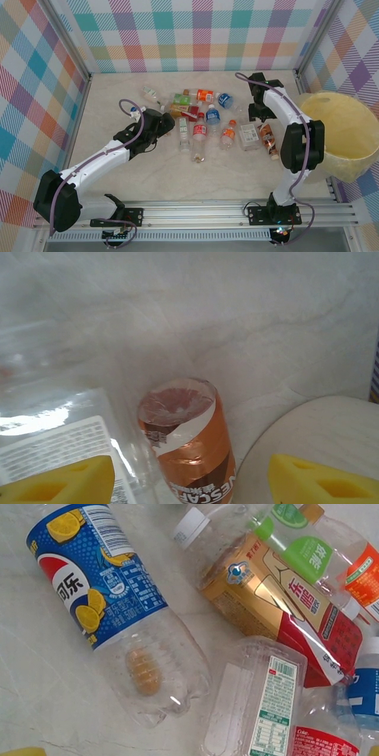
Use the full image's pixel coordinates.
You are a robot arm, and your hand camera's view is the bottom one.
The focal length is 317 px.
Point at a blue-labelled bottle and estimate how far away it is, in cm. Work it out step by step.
Position in the image: (100, 572)
Endpoints: (61, 598), (135, 553)
Apparent span = sqrt((135 - 61)^2 + (598 - 553)^2) = 87 px
Actual span: about 5.3 cm
Distance from the camera = focal length * actual span / apparent span = 317 * 5.3 / 87 = 19.3 cm
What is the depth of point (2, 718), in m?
0.191
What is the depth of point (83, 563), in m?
0.178
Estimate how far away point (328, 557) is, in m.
0.286
